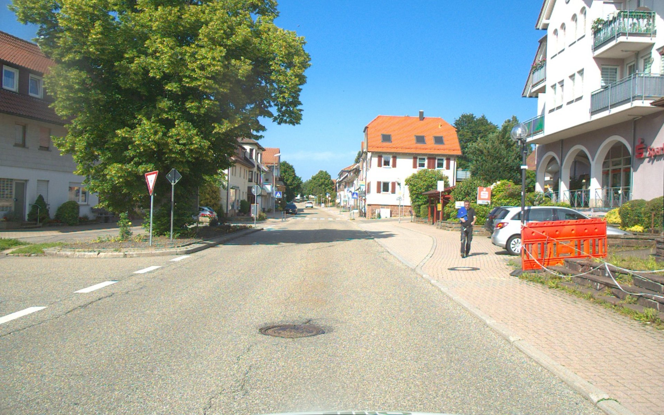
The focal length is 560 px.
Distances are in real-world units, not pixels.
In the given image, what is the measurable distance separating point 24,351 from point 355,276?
775 cm

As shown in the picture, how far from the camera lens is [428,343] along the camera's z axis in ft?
21.1

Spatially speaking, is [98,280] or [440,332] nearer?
[440,332]

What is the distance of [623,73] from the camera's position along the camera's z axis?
2623 cm

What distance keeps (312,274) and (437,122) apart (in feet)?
190

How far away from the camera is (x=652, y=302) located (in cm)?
770

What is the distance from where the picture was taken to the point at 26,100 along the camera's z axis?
29.9 meters

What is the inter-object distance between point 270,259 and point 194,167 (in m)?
7.14

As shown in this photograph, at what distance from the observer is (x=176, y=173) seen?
19523 millimetres

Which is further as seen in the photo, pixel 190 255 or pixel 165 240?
pixel 165 240

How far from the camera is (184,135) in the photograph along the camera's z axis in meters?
18.8

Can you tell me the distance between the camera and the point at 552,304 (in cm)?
887

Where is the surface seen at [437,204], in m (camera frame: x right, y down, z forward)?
(8.25, 0.06, 45.86)

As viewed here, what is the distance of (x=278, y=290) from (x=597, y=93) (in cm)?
2145

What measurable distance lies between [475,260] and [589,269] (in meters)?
6.43

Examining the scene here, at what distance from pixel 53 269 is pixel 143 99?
29.5ft

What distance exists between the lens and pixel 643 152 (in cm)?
2422

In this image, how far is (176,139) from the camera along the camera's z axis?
19011 mm

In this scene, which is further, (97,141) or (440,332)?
(97,141)

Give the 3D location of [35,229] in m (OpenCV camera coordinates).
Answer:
(-15.87, 1.25, 29.38)

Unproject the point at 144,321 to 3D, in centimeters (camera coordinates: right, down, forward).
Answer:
(-261, 151, 757)

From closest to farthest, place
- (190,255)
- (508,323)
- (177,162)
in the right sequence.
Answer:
1. (508,323)
2. (190,255)
3. (177,162)

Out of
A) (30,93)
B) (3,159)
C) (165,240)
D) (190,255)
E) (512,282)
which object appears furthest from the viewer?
(30,93)
